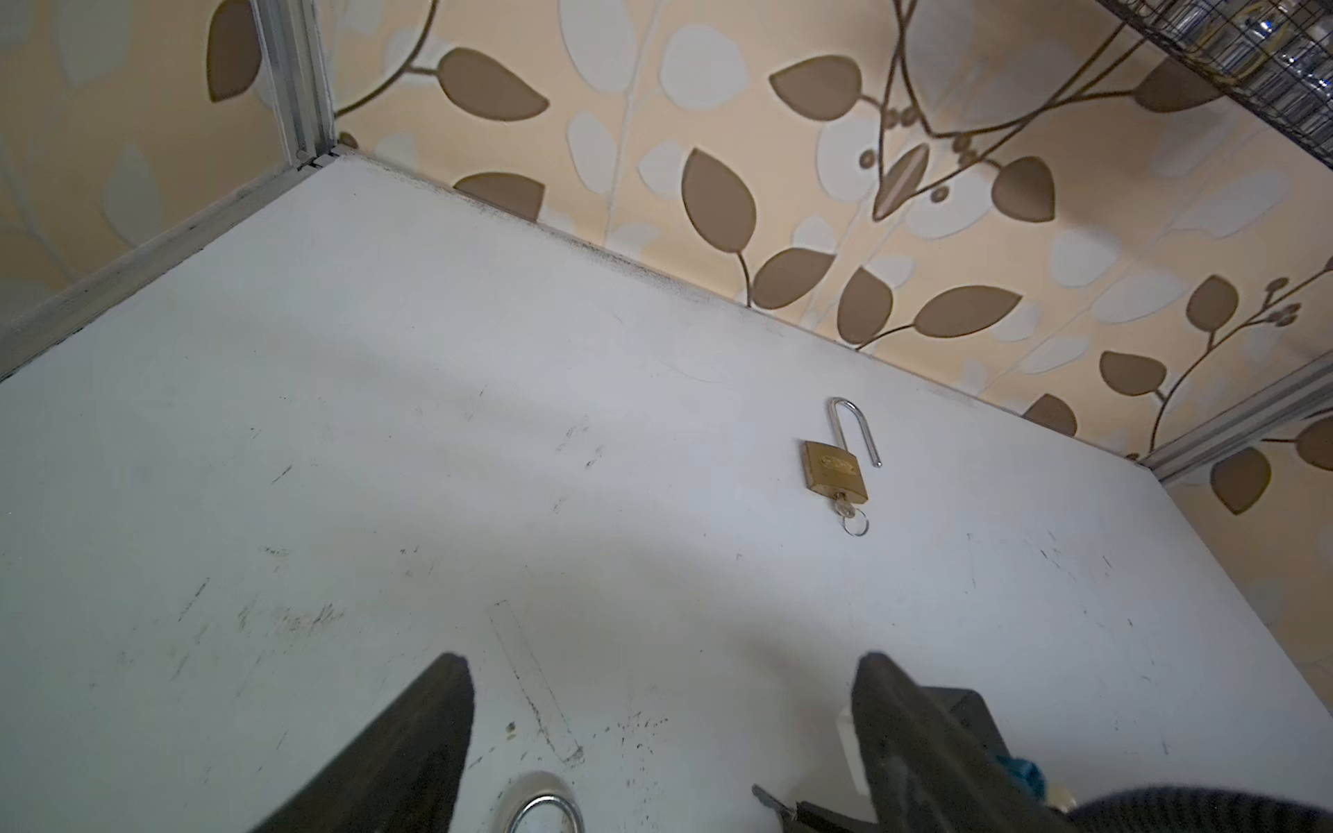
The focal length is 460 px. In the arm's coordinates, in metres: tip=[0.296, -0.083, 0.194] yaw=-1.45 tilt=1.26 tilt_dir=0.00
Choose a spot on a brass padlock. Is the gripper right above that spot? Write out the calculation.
Brass padlock: at (835, 478)
Going straight down, the gripper lands at: (516, 811)
Error right in the image ~ 0.225 m
Error up in the image ~ 0.218 m
Image right, in the arm's axes = (cos(yaw), sin(yaw)) = (cos(-1.45), sin(-1.45)) = (0.121, -0.993)
Image up, in the arm's axes = (-sin(yaw), cos(yaw)) = (0.993, 0.121)
Move = error right * image right + error up * image up = 0.225 * (0.121, -0.993) + 0.218 * (0.993, 0.121) = (0.244, -0.197) m
New position = tip + move = (0.296, -0.083) + (0.244, -0.197) = (0.540, -0.280) m
Distance to move = sqrt(0.244**2 + (-0.197)**2) = 0.314 m
Lined up (within 0.02 m)? 0.314 >= 0.02, so no
